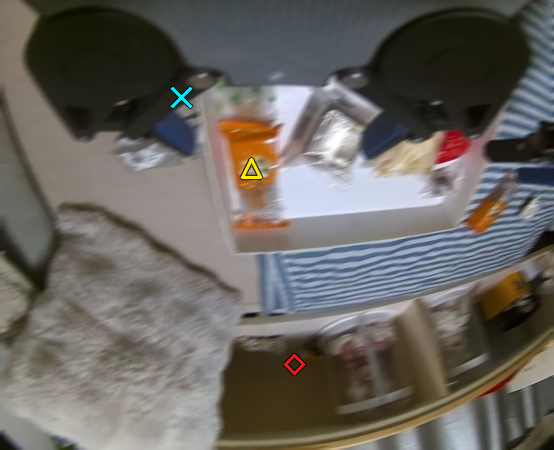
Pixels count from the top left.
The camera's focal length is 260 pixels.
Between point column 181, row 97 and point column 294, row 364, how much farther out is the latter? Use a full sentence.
Depth-wise, point column 294, row 364 exceeds point column 181, row 97 by 59.3 cm.

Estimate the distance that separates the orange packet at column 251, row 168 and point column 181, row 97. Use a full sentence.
The orange packet at column 251, row 168 and point column 181, row 97 sit about 18.7 cm from each other.

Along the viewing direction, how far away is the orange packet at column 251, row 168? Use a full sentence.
From the viewpoint of this photo, the orange packet at column 251, row 168 is 25.0 cm away.

